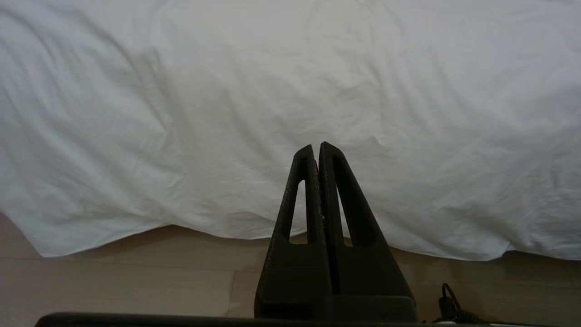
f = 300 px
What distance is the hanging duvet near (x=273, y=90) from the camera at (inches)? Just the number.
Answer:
15.3
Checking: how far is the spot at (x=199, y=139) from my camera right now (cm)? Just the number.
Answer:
42.7
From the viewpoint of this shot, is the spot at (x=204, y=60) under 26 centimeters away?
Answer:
No.
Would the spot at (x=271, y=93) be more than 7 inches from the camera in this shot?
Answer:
Yes.
